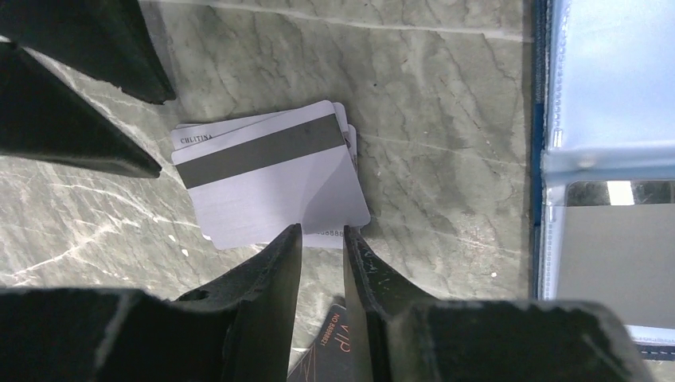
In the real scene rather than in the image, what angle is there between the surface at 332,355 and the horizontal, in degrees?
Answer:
Roughly 2 degrees
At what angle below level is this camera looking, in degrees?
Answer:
Roughly 62 degrees
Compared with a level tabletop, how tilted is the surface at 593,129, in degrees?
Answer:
Roughly 1 degree
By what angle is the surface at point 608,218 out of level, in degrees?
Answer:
Roughly 1 degree
